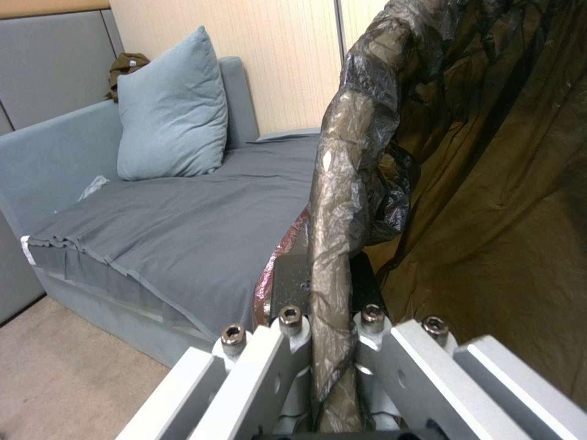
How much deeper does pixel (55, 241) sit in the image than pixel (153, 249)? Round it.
It's 19 cm farther away.

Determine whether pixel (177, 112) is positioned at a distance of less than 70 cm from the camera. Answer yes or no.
no

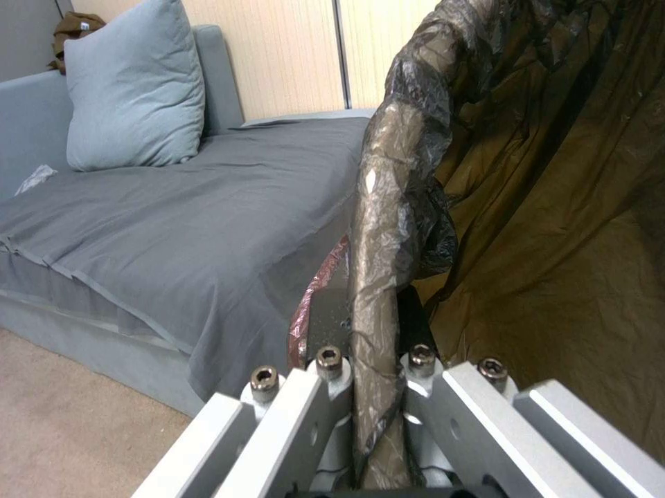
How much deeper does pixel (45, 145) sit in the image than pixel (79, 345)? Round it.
It's 45 cm farther away.

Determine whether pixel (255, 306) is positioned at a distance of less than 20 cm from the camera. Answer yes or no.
no

